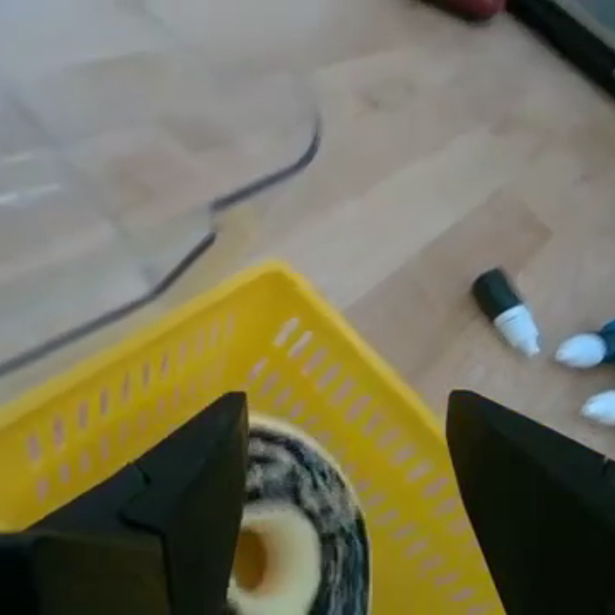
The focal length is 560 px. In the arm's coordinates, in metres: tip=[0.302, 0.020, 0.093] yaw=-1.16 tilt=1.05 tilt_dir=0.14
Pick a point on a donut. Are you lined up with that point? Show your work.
Donut: at (299, 574)
Spot straight below the gripper: (196, 535)
Offset right in the image ≈ 0.017 m
Offset up in the image ≈ -0.018 m
Image right, in the arm's axes = (cos(yaw), sin(yaw)) = (cos(-1.16), sin(-1.16)) = (0.399, -0.917)
Image up, in the arm's axes = (-sin(yaw), cos(yaw)) = (0.917, 0.399)
Move = offset right × image right + offset up × image up = 0.017 × (0.399, -0.917) + (-0.018) × (0.917, 0.399) = (-0.010, -0.023) m
New position = tip + move = (0.302, 0.020) + (-0.010, -0.023) = (0.292, -0.003) m
Length of the move = √((-0.010)² + (-0.023)²) = 0.025 m
Lined up (within 0.02 m)? 0.025 ≥ 0.02, so no
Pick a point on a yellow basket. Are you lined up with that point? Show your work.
Yellow basket: at (258, 340)
Spot straight below the gripper: (196, 535)
Offset right in the image ≈ 0.005 m
Offset up in the image ≈ 0.056 m
Image right, in the arm's axes = (cos(yaw), sin(yaw)) = (cos(-1.16), sin(-1.16)) = (0.399, -0.917)
Image up, in the arm's axes = (-sin(yaw), cos(yaw)) = (0.917, 0.399)
Move = offset right × image right + offset up × image up = 0.005 × (0.399, -0.917) + 0.056 × (0.917, 0.399) = (0.053, 0.018) m
New position = tip + move = (0.302, 0.020) + (0.053, 0.018) = (0.355, 0.038) m
Length of the move = √(0.053² + 0.018²) = 0.056 m
Lined up (within 0.02 m)? 0.056 ≥ 0.02, so no
